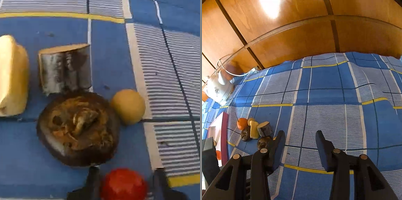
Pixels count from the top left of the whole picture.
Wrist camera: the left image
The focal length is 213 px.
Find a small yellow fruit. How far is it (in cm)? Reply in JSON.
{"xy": [128, 106], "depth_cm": 13.5}
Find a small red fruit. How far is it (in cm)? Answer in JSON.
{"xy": [124, 189], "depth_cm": 10.5}
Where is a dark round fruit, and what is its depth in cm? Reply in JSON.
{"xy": [78, 133], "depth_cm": 11.1}
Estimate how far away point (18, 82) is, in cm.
11.2
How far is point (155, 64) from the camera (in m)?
0.18
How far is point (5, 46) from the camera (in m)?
0.11
